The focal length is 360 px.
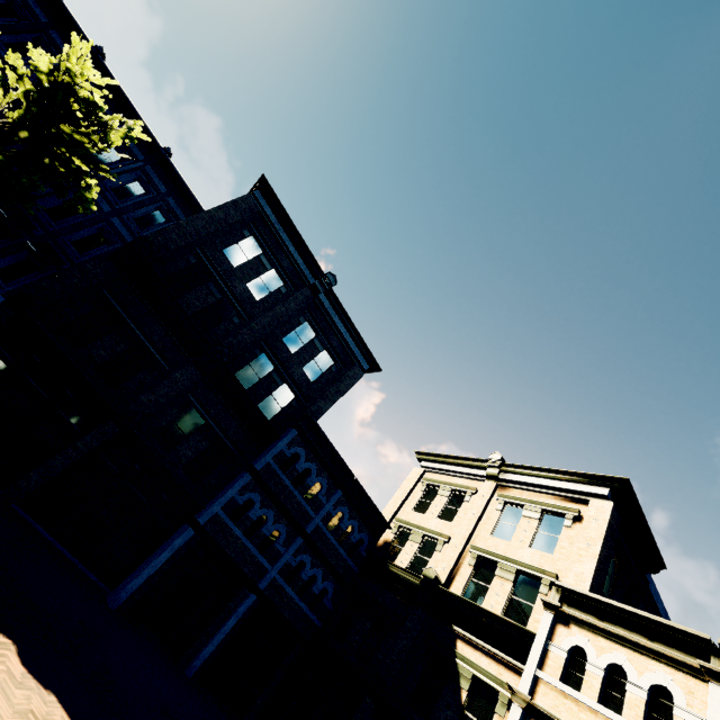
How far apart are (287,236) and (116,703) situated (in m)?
17.5

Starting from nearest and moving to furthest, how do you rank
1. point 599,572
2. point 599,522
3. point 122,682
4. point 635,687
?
point 122,682 → point 635,687 → point 599,572 → point 599,522

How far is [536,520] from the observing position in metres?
15.9

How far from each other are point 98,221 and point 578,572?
25.2 m

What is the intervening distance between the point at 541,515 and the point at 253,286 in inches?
665

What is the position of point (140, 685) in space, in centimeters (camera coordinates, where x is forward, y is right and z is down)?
(960, -587, 869)

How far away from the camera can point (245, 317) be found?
16.7 m

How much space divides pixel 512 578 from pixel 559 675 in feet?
12.2

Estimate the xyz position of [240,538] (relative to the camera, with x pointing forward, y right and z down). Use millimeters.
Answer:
(15016, -4997, 7437)

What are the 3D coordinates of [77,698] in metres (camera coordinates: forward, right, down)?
(6.98, -5.49, 6.56)

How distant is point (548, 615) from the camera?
1180 cm

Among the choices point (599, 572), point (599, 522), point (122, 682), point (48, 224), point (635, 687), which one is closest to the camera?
point (122, 682)

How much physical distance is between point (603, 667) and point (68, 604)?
14.9 metres

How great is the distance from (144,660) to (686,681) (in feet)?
49.7

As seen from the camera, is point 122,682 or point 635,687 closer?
point 122,682

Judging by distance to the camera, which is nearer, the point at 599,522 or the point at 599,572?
the point at 599,572

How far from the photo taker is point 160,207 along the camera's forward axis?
1895 cm

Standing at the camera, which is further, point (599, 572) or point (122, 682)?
point (599, 572)

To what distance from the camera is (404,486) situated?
22.0 meters

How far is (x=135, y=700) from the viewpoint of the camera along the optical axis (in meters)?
8.80

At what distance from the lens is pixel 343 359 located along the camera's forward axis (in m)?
20.1

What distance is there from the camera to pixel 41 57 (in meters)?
10.1

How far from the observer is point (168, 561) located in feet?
43.9
